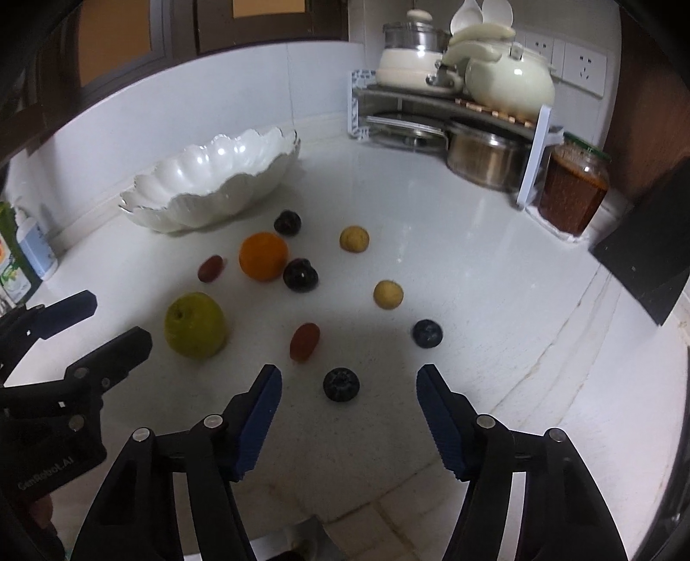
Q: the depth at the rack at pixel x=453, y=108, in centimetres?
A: 30.5
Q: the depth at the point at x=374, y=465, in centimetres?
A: 13.1
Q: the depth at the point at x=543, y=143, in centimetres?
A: 22.9
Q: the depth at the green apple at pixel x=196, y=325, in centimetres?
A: 15.4
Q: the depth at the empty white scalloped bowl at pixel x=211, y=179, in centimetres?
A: 38.9
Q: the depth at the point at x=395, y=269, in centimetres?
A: 23.8
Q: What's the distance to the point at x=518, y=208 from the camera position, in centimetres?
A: 33.1
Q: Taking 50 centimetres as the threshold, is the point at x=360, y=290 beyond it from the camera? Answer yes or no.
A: no
